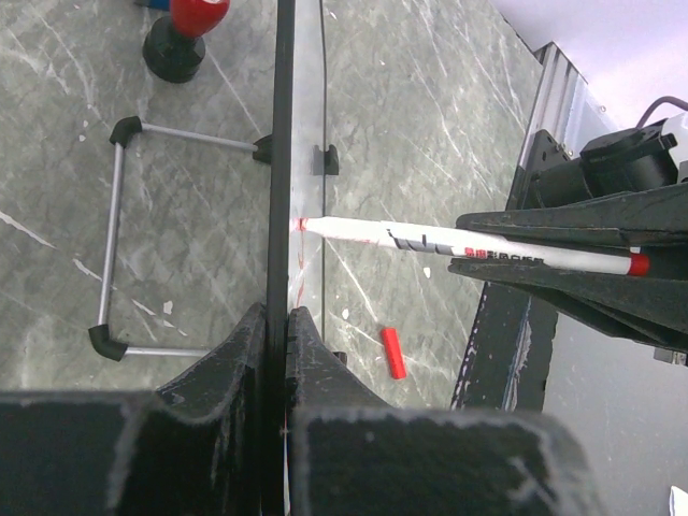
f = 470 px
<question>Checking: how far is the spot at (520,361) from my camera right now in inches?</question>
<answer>19.1</answer>
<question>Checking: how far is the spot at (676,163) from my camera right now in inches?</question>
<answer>17.3</answer>
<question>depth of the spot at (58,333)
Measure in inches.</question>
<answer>9.7</answer>
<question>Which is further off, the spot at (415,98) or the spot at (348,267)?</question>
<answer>spot at (415,98)</answer>
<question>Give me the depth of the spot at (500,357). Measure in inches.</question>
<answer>18.5</answer>
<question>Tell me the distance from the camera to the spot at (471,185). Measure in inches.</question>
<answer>20.2</answer>
